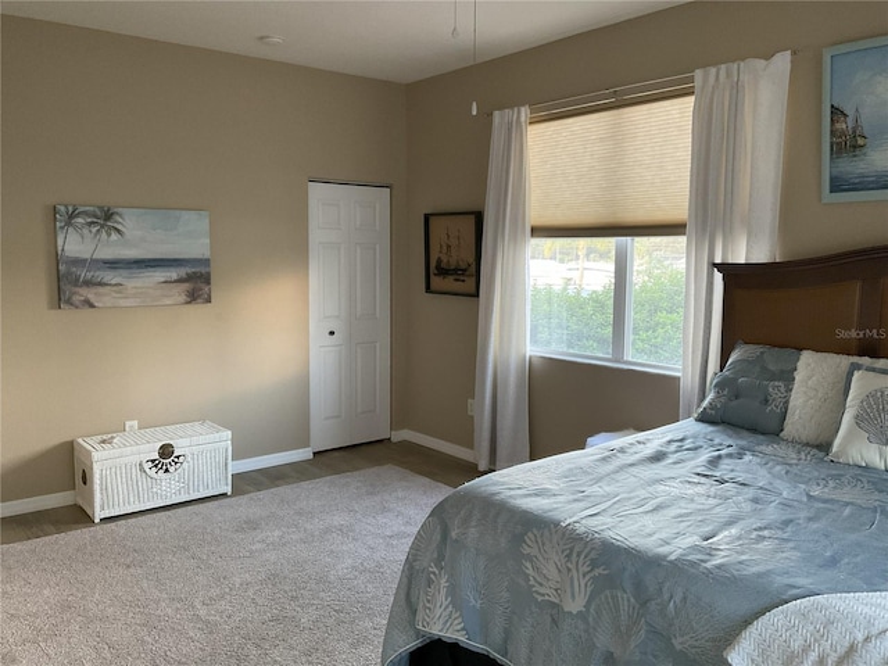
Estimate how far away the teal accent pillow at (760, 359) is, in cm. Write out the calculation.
Edges: (728, 358), (796, 366)
True size ≈ 30.2 cm
Size in the image = √((796 - 728)² + (366 - 358)²) = 68 px
Focal length ≈ 720 px
Depth = focal length × true size / size in the image = 720 × 30.2 / 68 = 319.8 cm
